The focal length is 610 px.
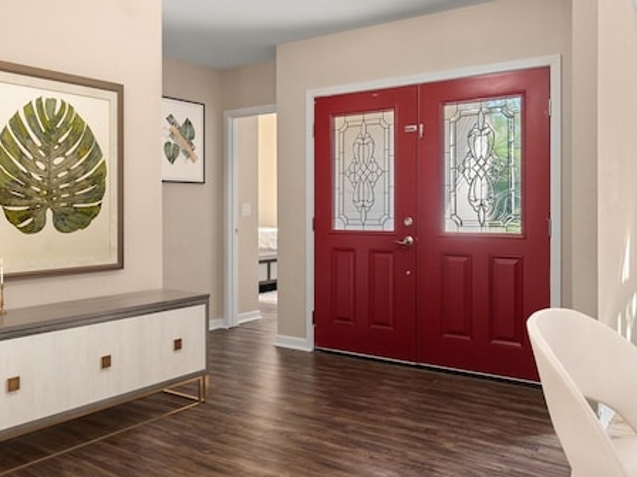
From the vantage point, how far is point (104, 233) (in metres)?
3.57

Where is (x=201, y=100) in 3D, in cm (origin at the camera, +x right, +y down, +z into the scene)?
(-110, -130, 570)

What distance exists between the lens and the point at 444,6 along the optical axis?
4.12 meters

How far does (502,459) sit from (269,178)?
24.6ft

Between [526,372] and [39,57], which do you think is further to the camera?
[526,372]

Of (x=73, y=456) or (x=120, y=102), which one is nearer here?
(x=73, y=456)

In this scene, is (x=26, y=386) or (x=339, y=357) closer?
(x=26, y=386)

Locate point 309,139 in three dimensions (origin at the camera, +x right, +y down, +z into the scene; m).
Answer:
(-0.07, -0.79, 4.85)

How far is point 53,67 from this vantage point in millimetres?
3297

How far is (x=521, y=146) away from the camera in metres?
3.93

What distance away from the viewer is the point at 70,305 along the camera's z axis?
3.24 meters

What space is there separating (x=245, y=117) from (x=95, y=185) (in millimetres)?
2519

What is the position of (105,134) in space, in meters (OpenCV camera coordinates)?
(-1.24, -0.61, 3.55)

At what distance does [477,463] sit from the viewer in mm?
2782

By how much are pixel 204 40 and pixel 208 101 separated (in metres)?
0.95

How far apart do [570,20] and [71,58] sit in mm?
2943

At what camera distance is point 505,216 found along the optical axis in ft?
13.2

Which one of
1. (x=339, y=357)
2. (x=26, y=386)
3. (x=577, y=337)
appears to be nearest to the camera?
(x=577, y=337)

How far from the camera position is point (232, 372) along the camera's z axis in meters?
4.30

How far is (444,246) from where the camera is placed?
425 centimetres

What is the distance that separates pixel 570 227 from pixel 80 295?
115 inches

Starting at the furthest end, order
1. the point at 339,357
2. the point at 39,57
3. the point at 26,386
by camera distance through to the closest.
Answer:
the point at 339,357
the point at 39,57
the point at 26,386

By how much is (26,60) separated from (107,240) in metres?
1.08
